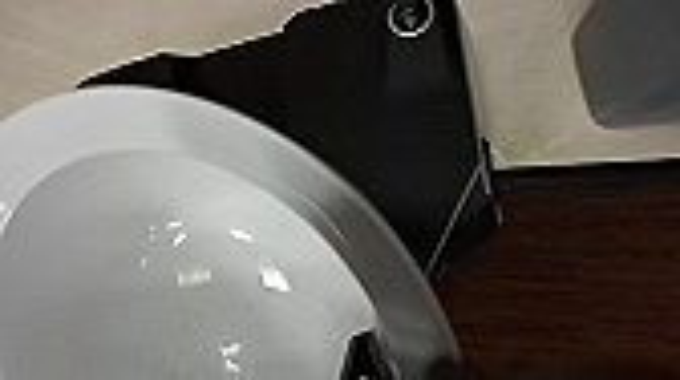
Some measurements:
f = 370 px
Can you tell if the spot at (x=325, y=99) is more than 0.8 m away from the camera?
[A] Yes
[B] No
B
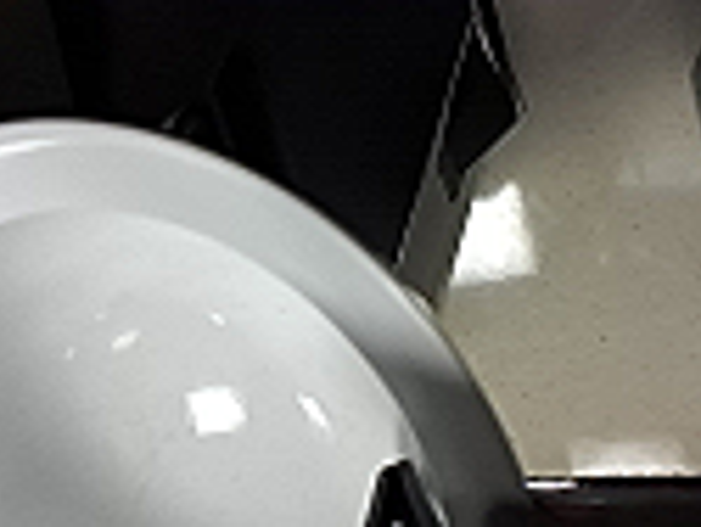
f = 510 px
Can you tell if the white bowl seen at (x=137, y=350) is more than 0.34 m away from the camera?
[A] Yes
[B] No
B
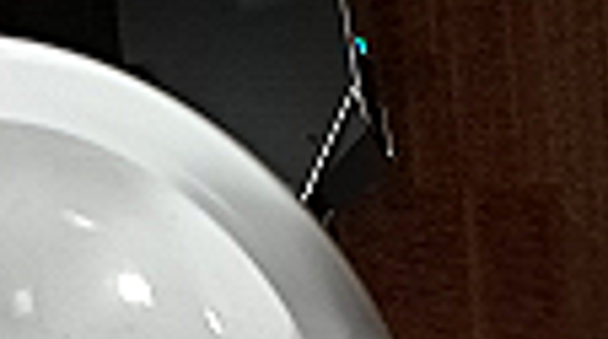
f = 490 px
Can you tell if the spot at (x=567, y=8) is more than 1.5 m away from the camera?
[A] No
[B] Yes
A
